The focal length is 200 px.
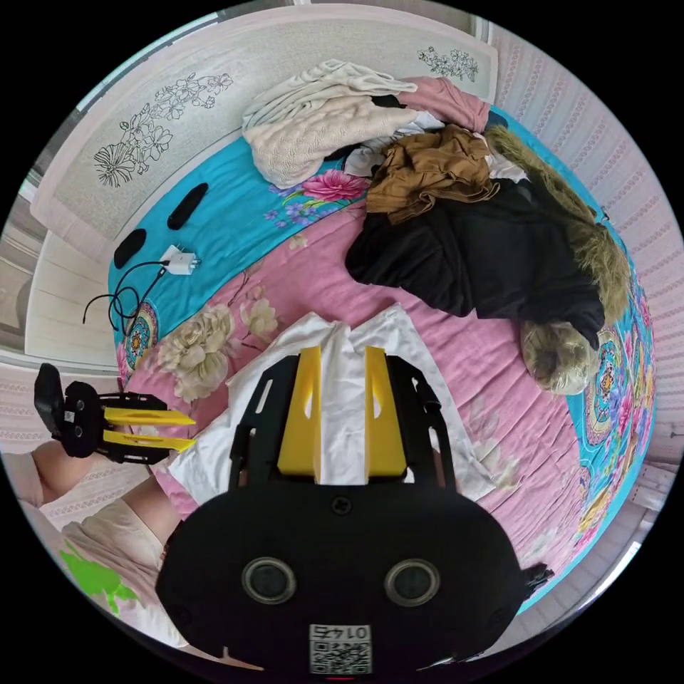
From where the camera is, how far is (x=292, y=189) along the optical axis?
31.0cm

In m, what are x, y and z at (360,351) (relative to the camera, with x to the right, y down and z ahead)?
(0.022, 0.001, 0.256)

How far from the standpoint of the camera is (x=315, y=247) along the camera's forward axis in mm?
285

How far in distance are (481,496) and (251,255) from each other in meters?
0.536

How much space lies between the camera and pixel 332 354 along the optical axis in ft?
0.833

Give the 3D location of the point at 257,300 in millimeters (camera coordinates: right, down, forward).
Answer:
(-130, -77, 283)

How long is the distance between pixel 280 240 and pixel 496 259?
0.325 metres

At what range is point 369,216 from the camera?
0.860 feet

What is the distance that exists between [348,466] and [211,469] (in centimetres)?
21.7

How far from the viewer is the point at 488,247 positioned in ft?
0.637

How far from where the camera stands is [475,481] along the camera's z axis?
0.701ft

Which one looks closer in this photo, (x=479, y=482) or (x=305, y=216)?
(x=479, y=482)

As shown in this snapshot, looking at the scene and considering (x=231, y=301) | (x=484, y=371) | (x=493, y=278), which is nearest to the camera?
(x=493, y=278)

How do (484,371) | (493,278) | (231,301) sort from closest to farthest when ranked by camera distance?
(493,278) → (484,371) → (231,301)

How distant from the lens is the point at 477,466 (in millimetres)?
217

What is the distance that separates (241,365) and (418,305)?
26.9 centimetres

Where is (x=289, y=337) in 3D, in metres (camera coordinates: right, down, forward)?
(-0.071, -0.018, 0.261)

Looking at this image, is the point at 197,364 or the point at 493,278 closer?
the point at 493,278

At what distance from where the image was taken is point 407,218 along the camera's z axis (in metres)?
0.239

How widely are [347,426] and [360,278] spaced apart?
0.194 m

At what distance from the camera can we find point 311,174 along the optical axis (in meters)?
0.307

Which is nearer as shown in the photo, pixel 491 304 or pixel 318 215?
pixel 491 304

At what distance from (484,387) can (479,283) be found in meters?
0.142
